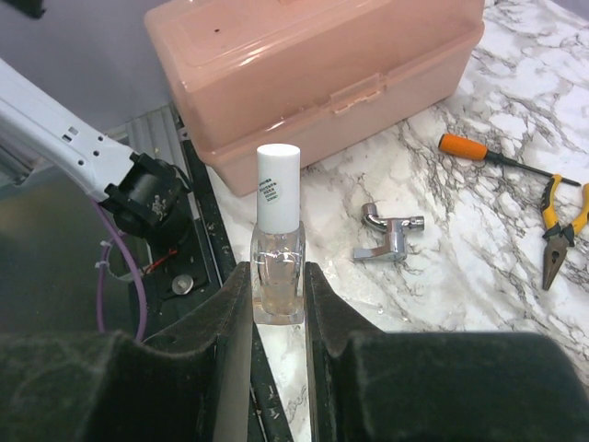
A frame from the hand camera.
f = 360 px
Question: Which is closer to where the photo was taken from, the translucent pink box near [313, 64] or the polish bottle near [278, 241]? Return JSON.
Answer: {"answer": "polish bottle"}

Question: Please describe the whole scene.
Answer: Two dark gripper fingers hold a small clear bottle with a white cap above a white, grey-veined marble-look surface. Behind it are a pinkish lidded box, a small chrome tap-like fitting, an orange-handled screwdriver and yellow-handled pliers. On the left, past the edge of the surface, are a white and black robot arm part and a purple cable.

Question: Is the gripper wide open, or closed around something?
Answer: Closed around something

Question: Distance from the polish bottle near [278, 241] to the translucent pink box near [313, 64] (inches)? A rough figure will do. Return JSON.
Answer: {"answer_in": 14}

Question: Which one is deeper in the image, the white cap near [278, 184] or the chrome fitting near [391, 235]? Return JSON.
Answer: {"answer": "chrome fitting"}

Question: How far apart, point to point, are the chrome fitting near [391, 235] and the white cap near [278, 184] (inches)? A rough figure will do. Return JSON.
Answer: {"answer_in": 14}

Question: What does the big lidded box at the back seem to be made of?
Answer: Translucent plastic

